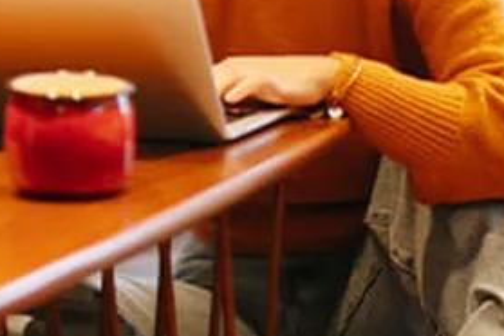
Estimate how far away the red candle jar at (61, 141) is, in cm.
119.4
